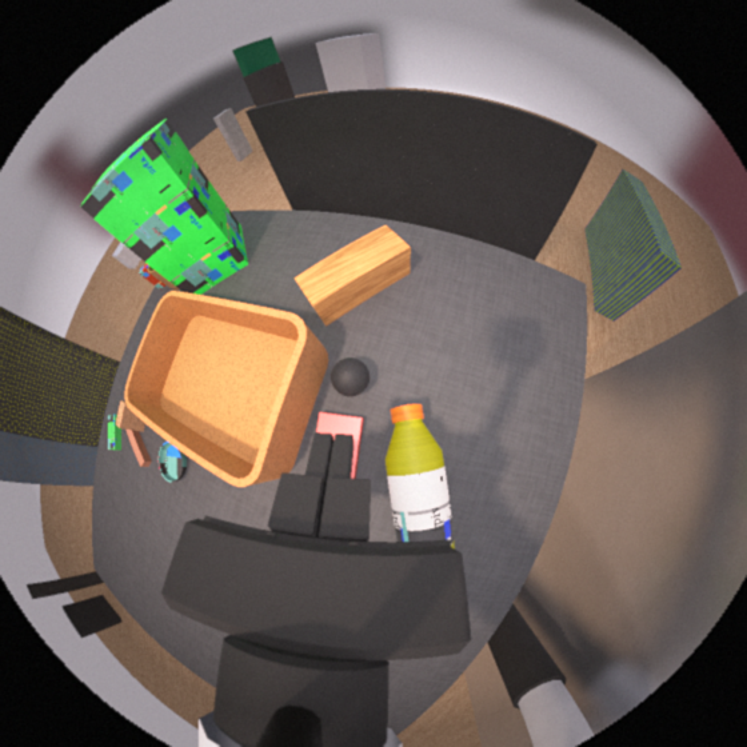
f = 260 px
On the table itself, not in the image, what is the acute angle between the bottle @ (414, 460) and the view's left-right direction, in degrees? 82
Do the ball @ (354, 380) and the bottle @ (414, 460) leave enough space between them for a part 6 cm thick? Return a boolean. False
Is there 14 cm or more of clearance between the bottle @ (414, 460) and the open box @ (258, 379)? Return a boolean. False
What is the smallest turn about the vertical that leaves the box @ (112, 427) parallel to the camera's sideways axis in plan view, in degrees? 82
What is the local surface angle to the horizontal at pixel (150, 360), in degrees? 90
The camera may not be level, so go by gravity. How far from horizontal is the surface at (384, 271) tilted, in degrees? 90
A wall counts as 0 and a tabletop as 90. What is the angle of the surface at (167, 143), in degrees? 0
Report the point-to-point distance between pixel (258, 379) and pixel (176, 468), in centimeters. 19
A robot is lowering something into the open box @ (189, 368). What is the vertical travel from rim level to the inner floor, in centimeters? 7
